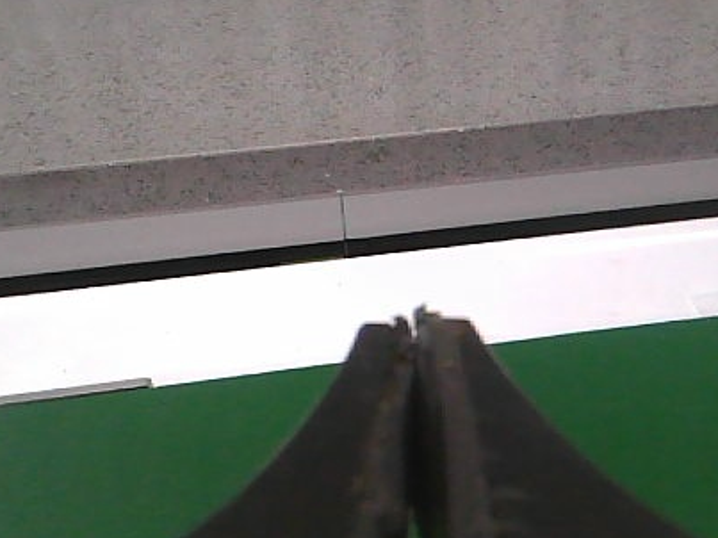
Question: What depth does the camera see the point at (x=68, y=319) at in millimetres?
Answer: 581 mm

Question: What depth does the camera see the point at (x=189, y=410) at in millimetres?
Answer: 419 mm

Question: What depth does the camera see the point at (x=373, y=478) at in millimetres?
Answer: 79 mm

